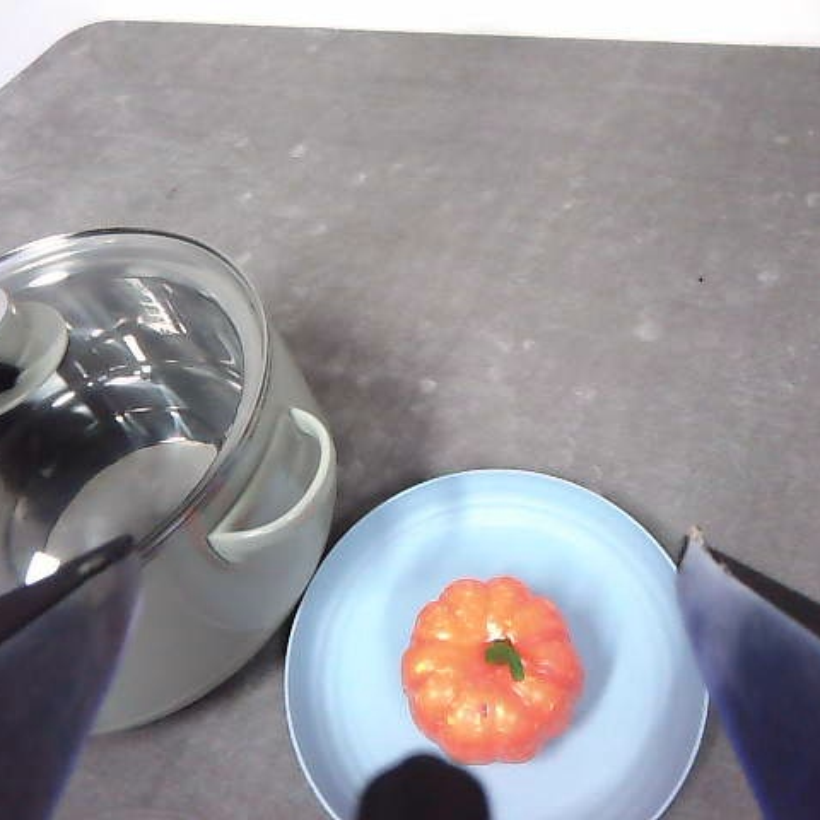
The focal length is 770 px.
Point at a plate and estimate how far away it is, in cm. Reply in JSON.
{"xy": [537, 528], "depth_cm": 41.8}
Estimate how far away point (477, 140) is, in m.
0.65
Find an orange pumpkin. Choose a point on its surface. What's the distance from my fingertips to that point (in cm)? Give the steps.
Where the fingertips would meet: pixel (410, 556), depth ≈ 13.4 cm
Orange pumpkin: pixel (491, 665), depth ≈ 32.9 cm
Forward = object depth - fingertip depth = 32.9 - 13.4 = 19.5 cm
Right of the fingertips ≈ 3.4 cm
Down from the fingertips ≈ 8.4 cm
Total distance = sqrt(forward^2 + right^2 + down^2) = sqrt(19.5^2 + 3.4^2 + 8.4^2) = 21.5 cm
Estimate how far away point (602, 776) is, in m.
0.34
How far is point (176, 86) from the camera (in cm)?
80.0
